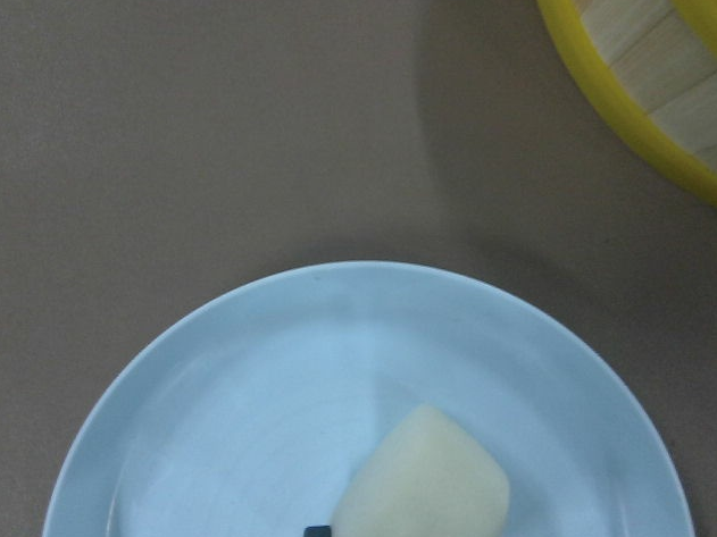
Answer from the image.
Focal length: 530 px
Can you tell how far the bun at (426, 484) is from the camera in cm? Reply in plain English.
About 15.2 cm from the camera.
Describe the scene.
A pale blue round plate sits on a plain grey-brown surface, with a smooth, whitish, rounded item on it that looks like a bun. Part of a round, yellow-rimmed object with a slatted, wood-like interior shows in the top right corner. A small dark object is just visible at the bottom edge.
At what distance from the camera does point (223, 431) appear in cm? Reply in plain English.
Point (223, 431) sits about 16.5 cm away.
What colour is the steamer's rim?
Yellow
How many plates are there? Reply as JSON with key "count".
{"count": 1}
